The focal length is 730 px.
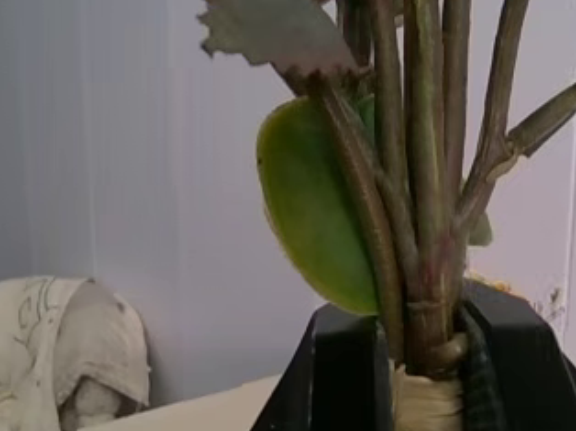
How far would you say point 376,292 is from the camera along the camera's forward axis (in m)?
0.084

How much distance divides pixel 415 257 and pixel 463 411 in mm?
18

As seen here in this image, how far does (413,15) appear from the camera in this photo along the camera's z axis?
0.271ft

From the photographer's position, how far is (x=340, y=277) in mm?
85

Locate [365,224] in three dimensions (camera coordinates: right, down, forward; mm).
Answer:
(9, 1, 82)

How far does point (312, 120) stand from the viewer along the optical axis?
84mm

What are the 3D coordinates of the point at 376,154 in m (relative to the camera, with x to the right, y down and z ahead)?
(0.010, -0.007, 0.082)

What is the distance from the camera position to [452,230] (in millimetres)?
82

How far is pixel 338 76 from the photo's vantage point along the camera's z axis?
0.267 ft

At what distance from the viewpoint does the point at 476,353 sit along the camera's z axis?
7.6cm

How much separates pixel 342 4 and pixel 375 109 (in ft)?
0.041

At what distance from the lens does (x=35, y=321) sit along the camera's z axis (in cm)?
141.9

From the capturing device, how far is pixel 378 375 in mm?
71

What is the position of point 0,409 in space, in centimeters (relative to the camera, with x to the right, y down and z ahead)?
(-54.5, 37.2, 139.6)

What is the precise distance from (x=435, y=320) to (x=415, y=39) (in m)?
0.032

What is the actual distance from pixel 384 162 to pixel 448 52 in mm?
15

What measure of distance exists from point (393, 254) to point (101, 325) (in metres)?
1.302

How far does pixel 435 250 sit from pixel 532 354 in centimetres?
1.6
